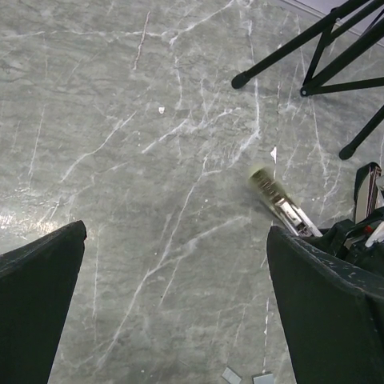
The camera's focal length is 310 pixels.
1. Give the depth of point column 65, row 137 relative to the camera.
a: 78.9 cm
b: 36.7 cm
b
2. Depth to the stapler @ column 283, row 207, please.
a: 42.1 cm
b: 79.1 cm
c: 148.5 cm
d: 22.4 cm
a
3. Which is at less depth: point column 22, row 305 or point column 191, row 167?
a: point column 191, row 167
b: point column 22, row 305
b
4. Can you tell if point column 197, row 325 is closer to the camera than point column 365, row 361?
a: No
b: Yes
a
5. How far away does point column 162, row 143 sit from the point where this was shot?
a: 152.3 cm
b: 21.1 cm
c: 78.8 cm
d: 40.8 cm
d
